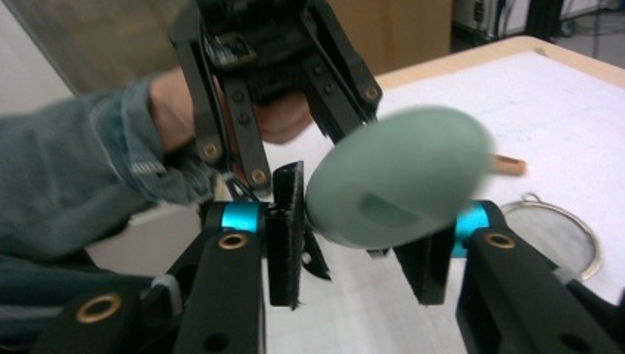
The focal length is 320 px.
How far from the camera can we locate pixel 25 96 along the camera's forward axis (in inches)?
85.95

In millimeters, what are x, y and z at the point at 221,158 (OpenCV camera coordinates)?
(-38, -7, 136)

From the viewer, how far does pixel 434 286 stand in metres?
0.08

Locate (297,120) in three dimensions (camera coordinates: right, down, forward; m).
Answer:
(-0.010, -0.035, 0.203)

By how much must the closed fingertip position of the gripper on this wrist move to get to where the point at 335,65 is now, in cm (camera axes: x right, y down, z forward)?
(0.2, -5.9, 3.9)

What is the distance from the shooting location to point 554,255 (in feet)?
0.81

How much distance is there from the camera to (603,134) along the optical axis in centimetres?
33.5

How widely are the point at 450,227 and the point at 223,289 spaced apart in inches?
2.07

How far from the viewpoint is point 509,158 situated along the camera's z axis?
1.045 feet

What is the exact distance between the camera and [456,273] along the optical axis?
0.833ft

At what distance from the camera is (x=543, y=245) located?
25.6 cm

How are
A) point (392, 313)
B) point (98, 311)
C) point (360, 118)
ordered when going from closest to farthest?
point (98, 311) → point (360, 118) → point (392, 313)

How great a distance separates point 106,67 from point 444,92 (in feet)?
8.64

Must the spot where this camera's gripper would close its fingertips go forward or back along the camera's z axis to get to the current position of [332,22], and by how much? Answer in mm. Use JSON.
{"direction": "forward", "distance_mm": 37}

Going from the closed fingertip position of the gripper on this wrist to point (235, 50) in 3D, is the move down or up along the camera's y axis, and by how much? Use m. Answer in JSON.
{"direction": "up", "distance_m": 0.063}

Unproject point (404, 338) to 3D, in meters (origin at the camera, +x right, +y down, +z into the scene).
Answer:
(0.065, 0.115, 0.226)

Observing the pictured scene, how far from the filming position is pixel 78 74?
2.34 metres

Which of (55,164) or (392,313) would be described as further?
(55,164)

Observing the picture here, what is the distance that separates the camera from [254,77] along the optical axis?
15.2 cm

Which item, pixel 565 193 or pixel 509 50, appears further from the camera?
pixel 509 50

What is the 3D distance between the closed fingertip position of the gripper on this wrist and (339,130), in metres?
0.04

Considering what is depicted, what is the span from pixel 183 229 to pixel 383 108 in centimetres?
115.4

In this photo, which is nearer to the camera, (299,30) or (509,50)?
(299,30)

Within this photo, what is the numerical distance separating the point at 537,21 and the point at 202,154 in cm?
140.2

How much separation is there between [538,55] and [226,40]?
54.5cm

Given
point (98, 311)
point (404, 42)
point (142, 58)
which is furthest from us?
point (142, 58)

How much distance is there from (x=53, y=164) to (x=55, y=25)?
2542mm
